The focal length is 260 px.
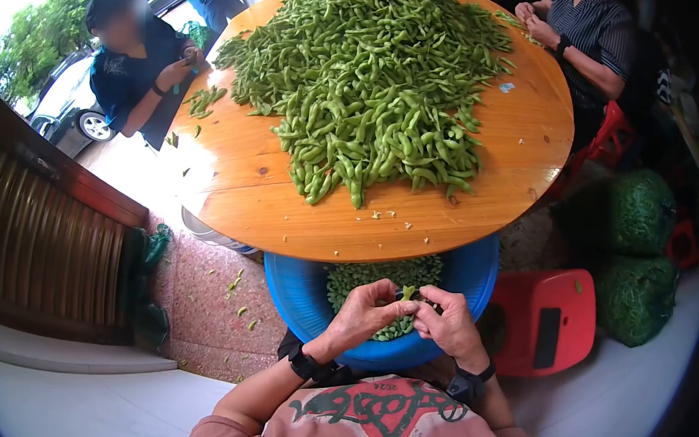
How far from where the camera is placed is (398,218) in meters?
0.38

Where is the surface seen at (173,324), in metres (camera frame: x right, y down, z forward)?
(-0.959, 0.602, 1.091)

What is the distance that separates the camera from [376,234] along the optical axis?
37.8 centimetres

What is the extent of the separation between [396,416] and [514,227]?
1.21 m

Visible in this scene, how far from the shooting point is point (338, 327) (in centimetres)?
31.6

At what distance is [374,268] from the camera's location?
0.55 m

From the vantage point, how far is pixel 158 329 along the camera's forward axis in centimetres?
104.0

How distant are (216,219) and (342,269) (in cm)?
28.4

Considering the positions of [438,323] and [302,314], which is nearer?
[438,323]

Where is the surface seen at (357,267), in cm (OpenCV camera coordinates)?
(1.8, 10.7, 55.6)

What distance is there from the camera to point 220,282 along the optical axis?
1167mm

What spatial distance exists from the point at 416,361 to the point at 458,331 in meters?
0.13

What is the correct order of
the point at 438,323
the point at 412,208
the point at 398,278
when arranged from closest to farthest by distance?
the point at 438,323 < the point at 412,208 < the point at 398,278

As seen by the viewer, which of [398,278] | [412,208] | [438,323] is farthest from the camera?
[398,278]

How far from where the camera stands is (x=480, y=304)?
369 millimetres

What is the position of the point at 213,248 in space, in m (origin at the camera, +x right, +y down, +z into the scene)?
(-0.724, 0.168, 1.239)

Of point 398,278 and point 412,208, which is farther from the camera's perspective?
point 398,278

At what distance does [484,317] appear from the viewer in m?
1.00

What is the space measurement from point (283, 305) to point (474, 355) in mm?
309

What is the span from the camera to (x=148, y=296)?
3.723ft

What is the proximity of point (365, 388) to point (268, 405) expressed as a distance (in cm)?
14.9

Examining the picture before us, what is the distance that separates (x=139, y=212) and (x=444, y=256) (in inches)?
71.04
